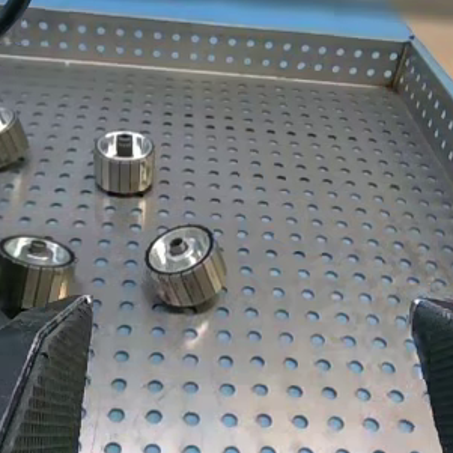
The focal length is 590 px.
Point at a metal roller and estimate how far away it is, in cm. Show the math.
Pixel: (184, 258)
Edge pixels: (173, 230), (198, 304)
Size in pixels = sqrt((198 - 173)^2 + (304 - 230)^2) = 78 px
Real size ≈ 3.8 cm
Depth = focal length * real size / size in pixels = 590 * 3.8 / 78 = 28.7 cm
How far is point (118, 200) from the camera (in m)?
0.342
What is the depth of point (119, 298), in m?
0.284
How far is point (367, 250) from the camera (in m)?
0.327
